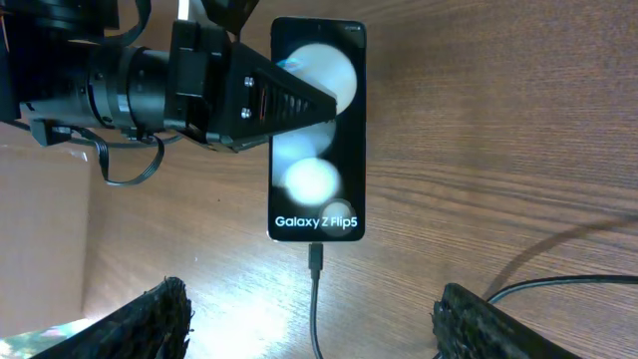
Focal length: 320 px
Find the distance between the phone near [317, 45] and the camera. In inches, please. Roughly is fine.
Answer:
9
